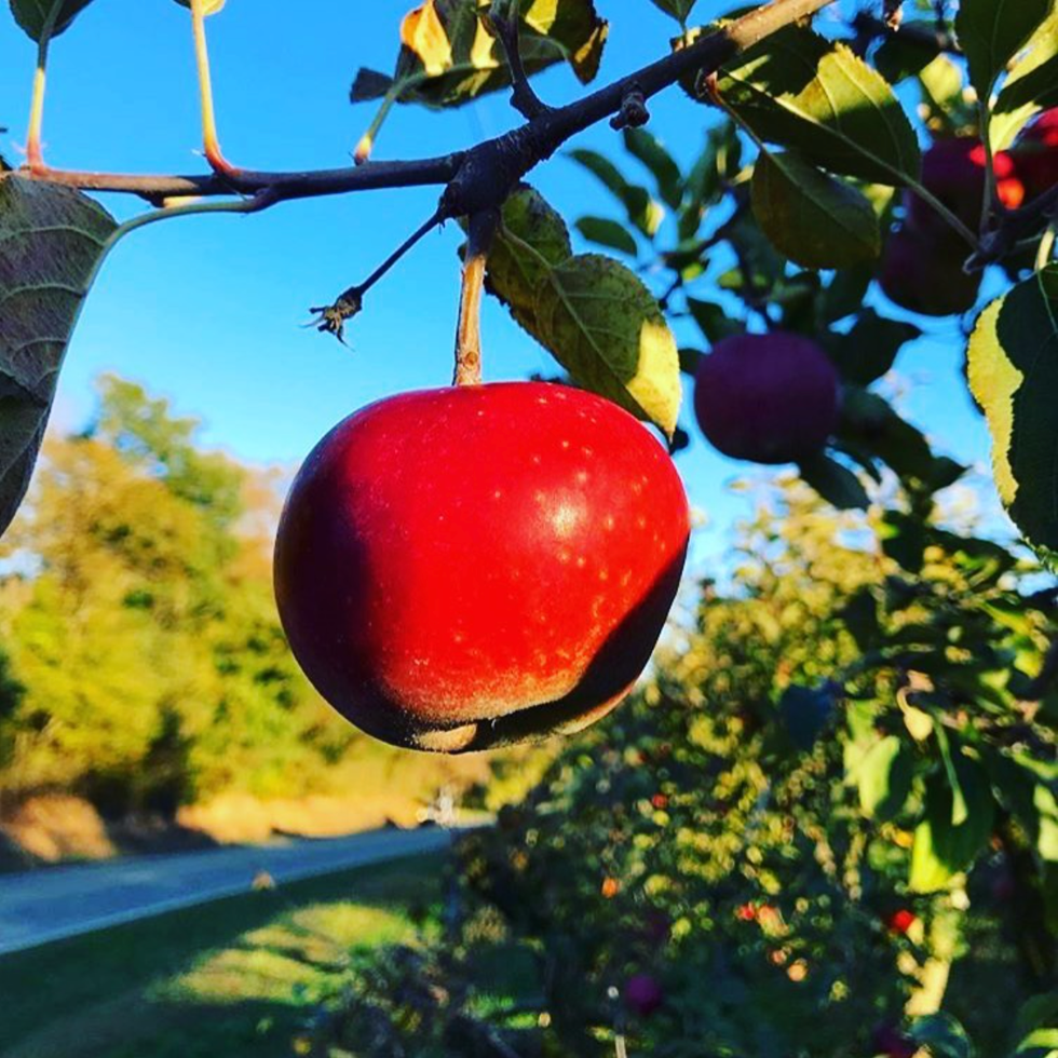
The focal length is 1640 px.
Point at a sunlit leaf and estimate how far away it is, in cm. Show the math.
Position in the image: (823, 107)
Edge pixels: (738, 57), (920, 163)
Span in pixels = √((920 - 738)² + (163 - 57)²) = 211 px
Real span ≈ 5.4 cm
Distance = focal length × real span / span in pixels = 1640 × 5.4 / 211 = 42.0 cm
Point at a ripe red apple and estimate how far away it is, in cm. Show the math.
Position in the image: (479, 564)
Edge pixels: (285, 625), (683, 496)
Span in pixels = √((683 - 285)² + (625 - 496)²) = 418 px
Real span ≈ 8.8 cm
Distance = focal length × real span / span in pixels = 1640 × 8.8 / 418 = 34.5 cm
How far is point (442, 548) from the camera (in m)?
0.334
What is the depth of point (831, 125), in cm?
42.4
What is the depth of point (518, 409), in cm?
34.4
